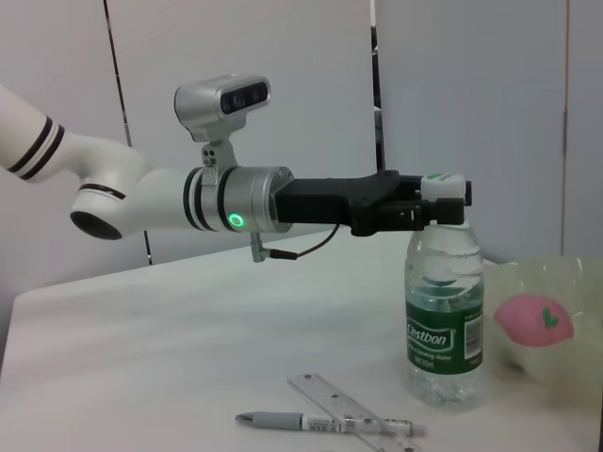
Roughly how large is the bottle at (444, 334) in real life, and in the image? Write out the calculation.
Actual size ≈ 14.6 cm
Endpoints: (444, 225), (444, 405)
Size in pixels = 405 − 225 = 180 px
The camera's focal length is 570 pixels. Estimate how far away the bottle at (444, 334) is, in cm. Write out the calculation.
Depth = focal length × actual size ÷ size in pixels = 570 × 14.6 ÷ 180 = 46.2 cm
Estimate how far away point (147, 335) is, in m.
0.64
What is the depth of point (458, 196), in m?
0.41
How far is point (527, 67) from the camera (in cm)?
66.1
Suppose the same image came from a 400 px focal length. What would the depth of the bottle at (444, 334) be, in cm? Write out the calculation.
Depth = focal length × actual size ÷ size in pixels = 400 × 14.6 ÷ 180 = 32.4 cm
